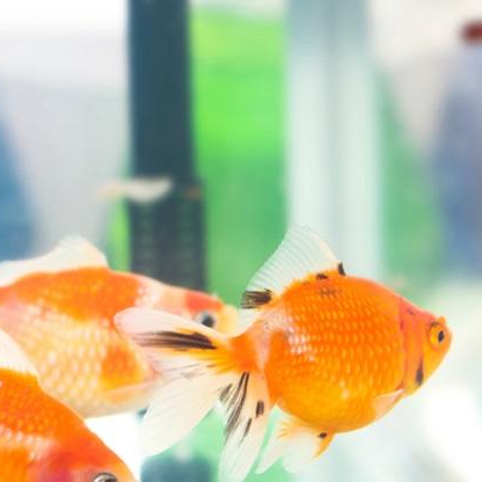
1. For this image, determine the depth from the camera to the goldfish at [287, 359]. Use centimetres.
Approx. 32 centimetres.
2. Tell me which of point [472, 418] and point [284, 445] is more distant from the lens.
Point [472, 418].
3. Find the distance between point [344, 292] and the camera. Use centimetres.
Approx. 34 centimetres.
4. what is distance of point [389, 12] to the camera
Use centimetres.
Approx. 77 centimetres.
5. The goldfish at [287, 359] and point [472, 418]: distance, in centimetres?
Approx. 47 centimetres.
